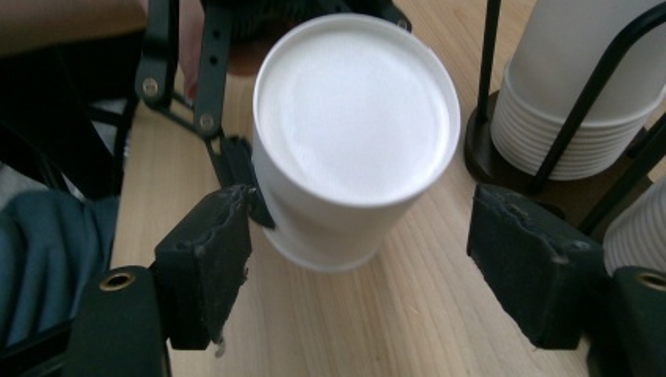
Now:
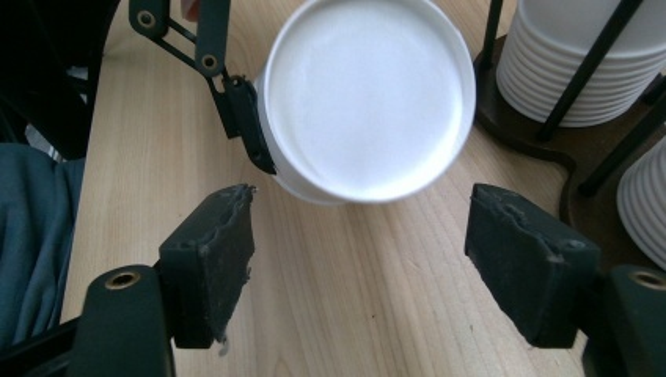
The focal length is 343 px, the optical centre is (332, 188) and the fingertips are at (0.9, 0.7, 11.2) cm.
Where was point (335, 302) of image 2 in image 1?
[342, 344]
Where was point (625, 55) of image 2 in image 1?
[600, 124]
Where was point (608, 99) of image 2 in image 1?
[590, 158]
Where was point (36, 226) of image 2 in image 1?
[72, 264]
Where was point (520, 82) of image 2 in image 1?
[511, 140]
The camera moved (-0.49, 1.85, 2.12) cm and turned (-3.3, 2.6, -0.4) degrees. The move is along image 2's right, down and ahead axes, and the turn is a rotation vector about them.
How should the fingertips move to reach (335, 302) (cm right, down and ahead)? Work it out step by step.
Match in image 1: (342, 344)
Lens distortion: small
With the camera's turn undone = (342, 344) rotated by (3.3, -2.6, 0.4) degrees = (325, 321)
Parallax in y = 321 − 302 = 19 px
Pixels from centre = 321 − 188 = 133 px
Depth = (focal length × move down − pixels from centre × move ahead) ÷ parallax = (343 × 1.85 − 133 × 2.12) ÷ 19 = (634.55 − 281.96) ÷ 19 = 352.59 ÷ 19 = 18.6 cm
Right of the camera = (x − centre x) × depth ÷ focal length = (335 − 332) × 18.6 ÷ 343 = 0.2 cm
Down from the camera = (y − centre y) × depth ÷ focal length = (302 − 188) × 18.6 ÷ 343 = 6.2 cm
Offset = (right, down, depth) − fingertips = (0.2, 6.2, 18.6) − (0.9, 0.7, 11.2) = (-0.7, 5.5, 7.4) cm
If I closed now, would that point be between the fingertips? no
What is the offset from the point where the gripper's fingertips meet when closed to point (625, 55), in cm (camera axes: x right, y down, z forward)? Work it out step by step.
Match in image 1: (600, 124)
Lens distortion: small
With the camera's turn undone = (600, 124) rotated by (3.3, -2.6, 0.4) degrees = (579, 108)
Parallax in y = 108 − 55 = 53 px
Pixels from centre = 108 − 188 = -80 px
Depth = (focal length × move down − pixels from centre × move ahead) ÷ parallax = (343 × 1.85 − (-80) × 2.12) ÷ 53 = (634.55 − (-169.6)) ÷ 53 = 804.15 ÷ 53 = 15.2 cm
Right of the camera ≈ 13.2 cm
Down from the camera ≈ -5.9 cm
Offset = (right, down, depth) − fingertips = (13.2, -5.9, 15.2) − (0.9, 0.7, 11.2) = (12.3, -6.6, 4.0) cm
If I closed now, would that point be between the fingertips? no
